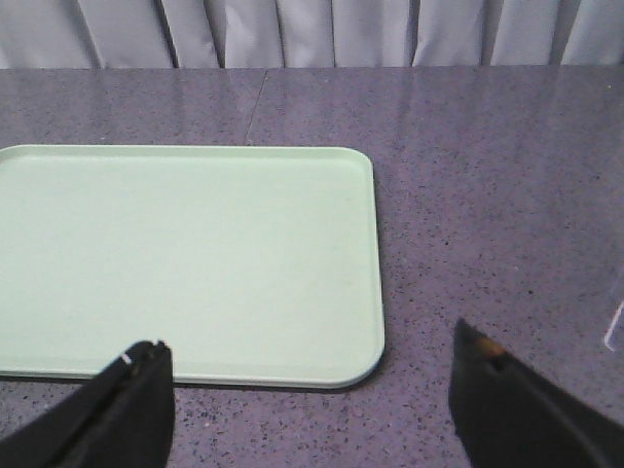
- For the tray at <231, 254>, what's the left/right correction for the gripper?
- 5.6 centimeters to the left.
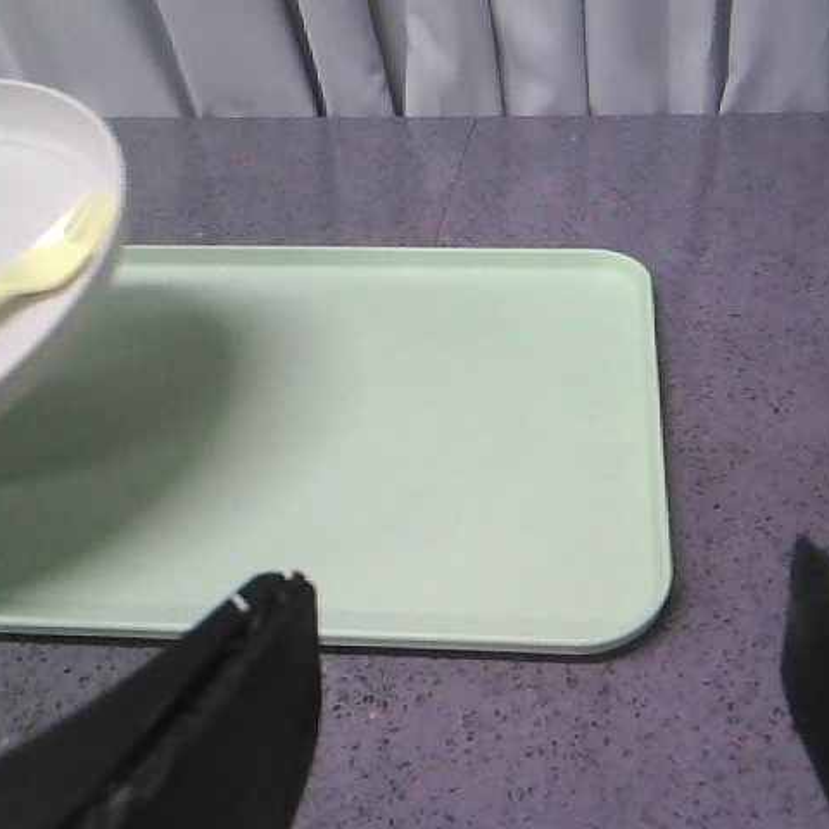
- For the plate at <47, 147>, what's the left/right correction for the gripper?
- 22.7 centimeters to the left.
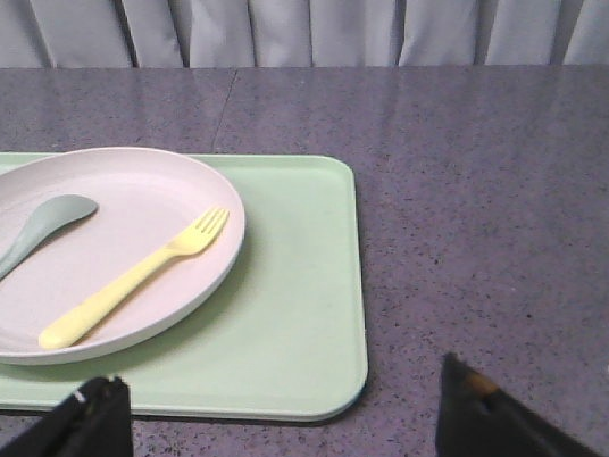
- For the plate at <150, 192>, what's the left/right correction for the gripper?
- 10.3 centimeters to the left.
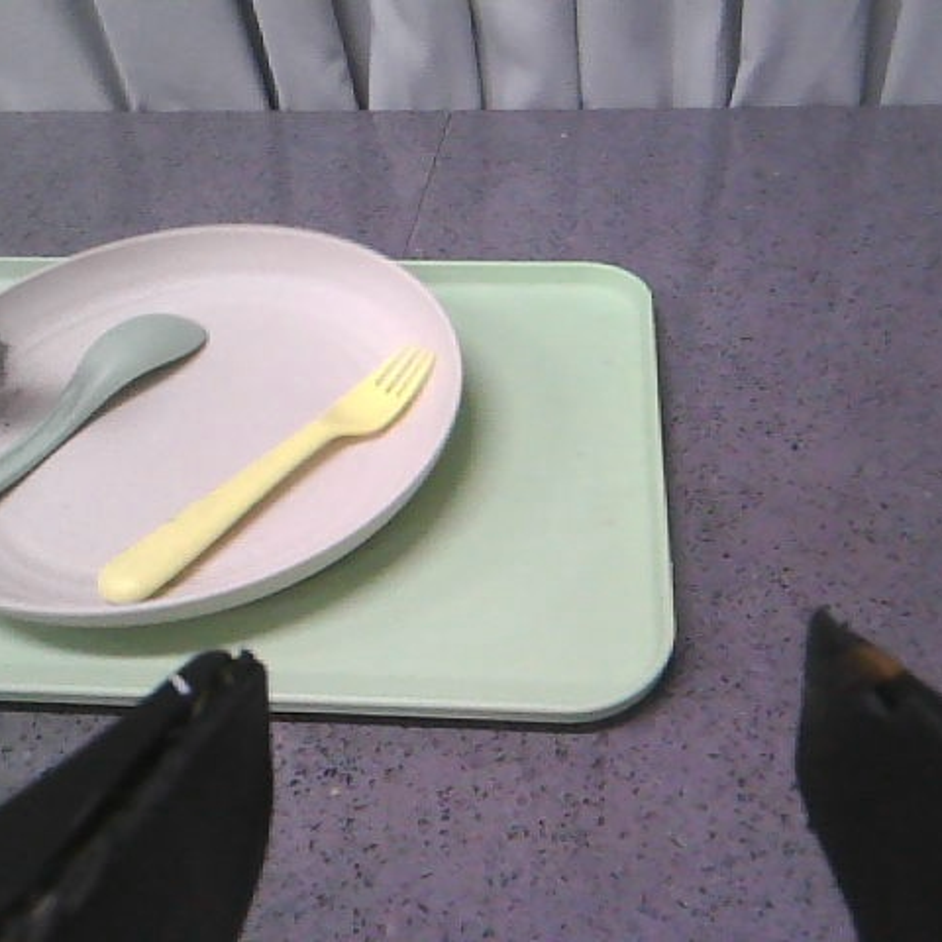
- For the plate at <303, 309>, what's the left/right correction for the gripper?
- 10.4 centimeters to the left.
